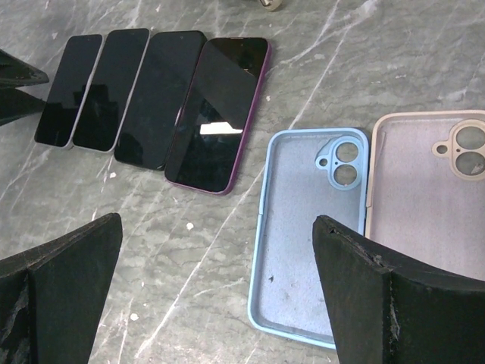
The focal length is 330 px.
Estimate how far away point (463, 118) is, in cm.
21.9
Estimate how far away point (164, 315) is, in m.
0.278
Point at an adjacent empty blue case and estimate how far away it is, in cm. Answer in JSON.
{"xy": [300, 228], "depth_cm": 24.8}
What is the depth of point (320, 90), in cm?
27.0
